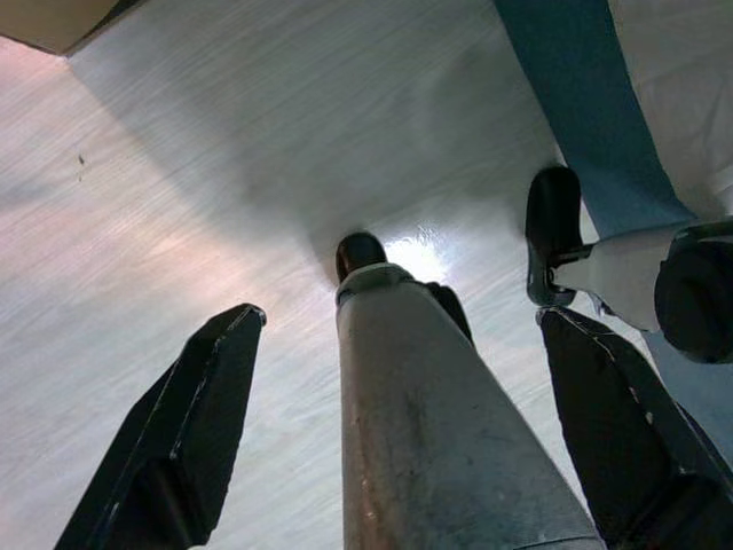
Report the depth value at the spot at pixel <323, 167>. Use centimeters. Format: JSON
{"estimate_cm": 59.2}
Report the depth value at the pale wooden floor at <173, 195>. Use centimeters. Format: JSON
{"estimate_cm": 57.7}
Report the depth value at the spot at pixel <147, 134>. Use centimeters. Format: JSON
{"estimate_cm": 56.1}
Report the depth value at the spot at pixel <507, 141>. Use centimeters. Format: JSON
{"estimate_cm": 60.4}
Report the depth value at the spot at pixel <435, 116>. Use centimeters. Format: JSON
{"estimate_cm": 58.8}
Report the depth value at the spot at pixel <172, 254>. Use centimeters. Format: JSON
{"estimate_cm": 59.5}
